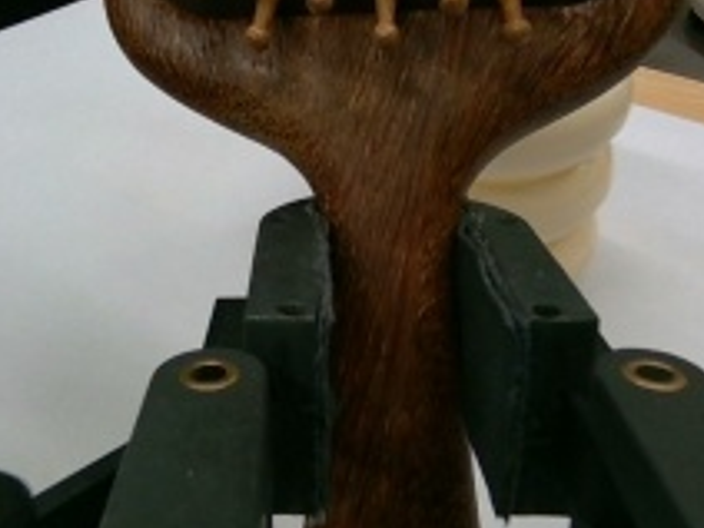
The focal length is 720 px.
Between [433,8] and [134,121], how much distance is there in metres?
0.371

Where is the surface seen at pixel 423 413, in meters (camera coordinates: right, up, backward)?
(0.008, -0.017, -0.083)

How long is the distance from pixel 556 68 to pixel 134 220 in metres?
0.293

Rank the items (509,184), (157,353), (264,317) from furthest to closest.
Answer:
(157,353), (509,184), (264,317)

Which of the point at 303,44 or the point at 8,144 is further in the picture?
the point at 8,144

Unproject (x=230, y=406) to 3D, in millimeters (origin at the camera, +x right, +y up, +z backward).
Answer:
(-10, -12, -60)

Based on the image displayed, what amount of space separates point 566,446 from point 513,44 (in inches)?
1.67

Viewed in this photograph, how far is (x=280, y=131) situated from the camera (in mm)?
81

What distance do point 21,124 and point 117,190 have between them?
102mm

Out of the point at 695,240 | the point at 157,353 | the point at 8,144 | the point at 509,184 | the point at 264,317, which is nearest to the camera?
the point at 264,317

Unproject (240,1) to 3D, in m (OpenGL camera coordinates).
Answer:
(-0.013, 0.030, -0.079)

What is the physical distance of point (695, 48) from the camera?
72.02 inches

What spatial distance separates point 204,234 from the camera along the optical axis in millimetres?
337

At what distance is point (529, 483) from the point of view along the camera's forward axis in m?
0.074

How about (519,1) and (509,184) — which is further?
(509,184)

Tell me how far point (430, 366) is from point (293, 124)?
3.1cm

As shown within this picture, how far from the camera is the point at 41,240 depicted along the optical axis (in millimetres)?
333

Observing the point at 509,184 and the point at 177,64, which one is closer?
the point at 177,64

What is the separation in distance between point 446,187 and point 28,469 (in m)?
0.214

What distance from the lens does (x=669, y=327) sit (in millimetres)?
289

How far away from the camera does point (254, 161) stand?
1.258ft

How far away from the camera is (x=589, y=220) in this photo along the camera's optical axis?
0.292 metres

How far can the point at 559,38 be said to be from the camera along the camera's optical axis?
0.265 ft
